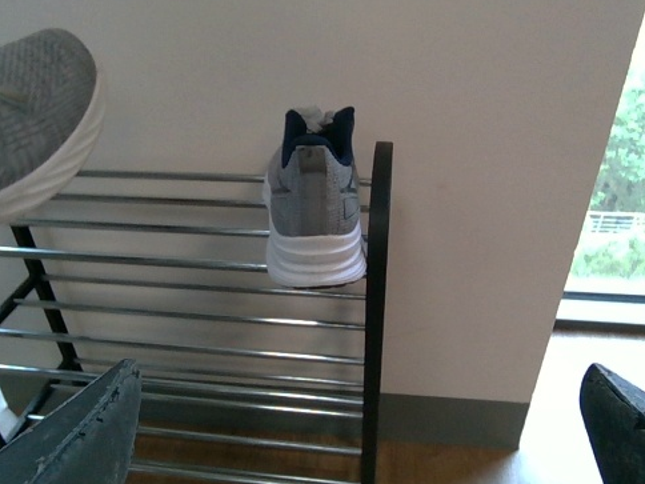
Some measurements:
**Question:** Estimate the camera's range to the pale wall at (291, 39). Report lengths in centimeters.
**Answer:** Somewhere near 55.2 centimeters.

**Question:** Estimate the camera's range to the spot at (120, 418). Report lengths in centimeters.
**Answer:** Somewhere near 8.6 centimeters.

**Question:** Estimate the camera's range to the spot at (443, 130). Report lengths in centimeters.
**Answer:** Somewhere near 59.2 centimeters.

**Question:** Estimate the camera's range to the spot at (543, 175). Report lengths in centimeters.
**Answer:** Somewhere near 61.2 centimeters.

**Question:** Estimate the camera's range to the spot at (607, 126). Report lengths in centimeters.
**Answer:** Somewhere near 57.5 centimeters.

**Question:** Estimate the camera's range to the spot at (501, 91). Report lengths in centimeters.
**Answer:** Somewhere near 56.4 centimeters.

